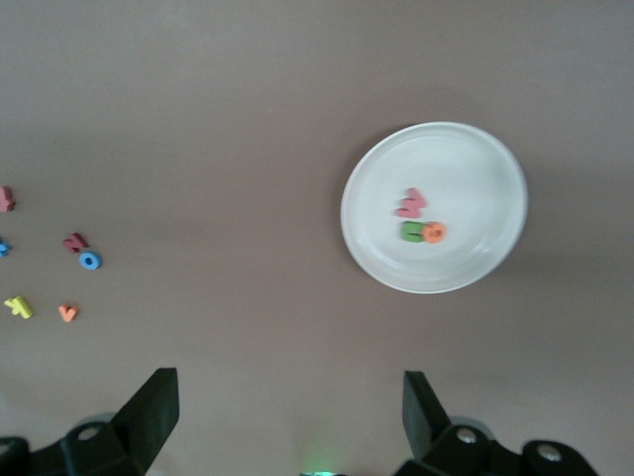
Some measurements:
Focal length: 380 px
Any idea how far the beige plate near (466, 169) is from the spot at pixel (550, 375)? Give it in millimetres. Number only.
319

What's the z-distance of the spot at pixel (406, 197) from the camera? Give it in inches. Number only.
17.3

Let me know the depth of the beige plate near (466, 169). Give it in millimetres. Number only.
420

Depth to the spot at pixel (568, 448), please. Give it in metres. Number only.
0.097

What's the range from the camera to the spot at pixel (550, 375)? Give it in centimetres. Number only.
51.8

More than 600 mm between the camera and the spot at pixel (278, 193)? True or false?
False

